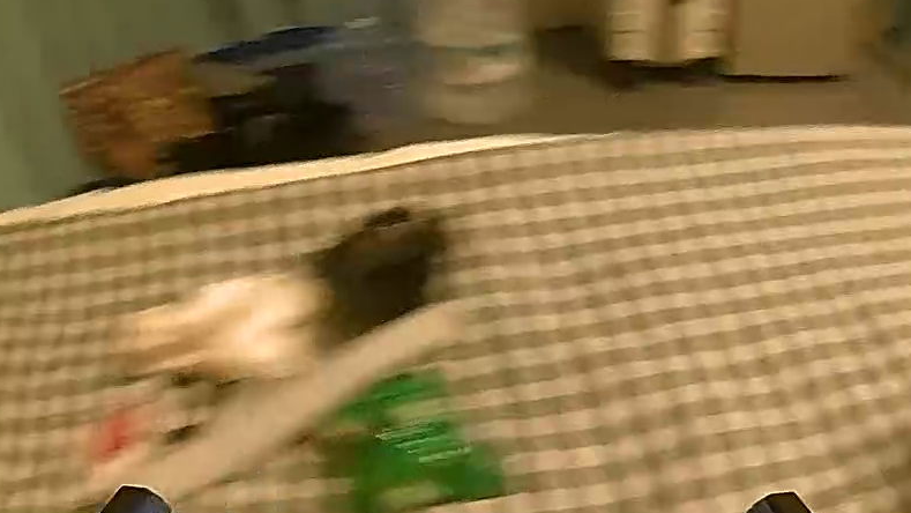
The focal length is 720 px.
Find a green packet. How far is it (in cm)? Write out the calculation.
Location: (410, 453)
Edges: (346, 501), (462, 423)
Apparent size = sqrt((462 - 346)^2 + (501 - 423)^2) = 140 px
Physical size: about 6.5 cm
Distance from the camera = focal length * physical size / apparent size = 720 * 6.5 / 140 = 33.4 cm
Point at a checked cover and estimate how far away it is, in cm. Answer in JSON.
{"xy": [600, 257], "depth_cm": 41.1}
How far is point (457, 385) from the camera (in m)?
0.359
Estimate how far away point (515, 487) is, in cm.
31.6
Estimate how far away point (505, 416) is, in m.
0.343
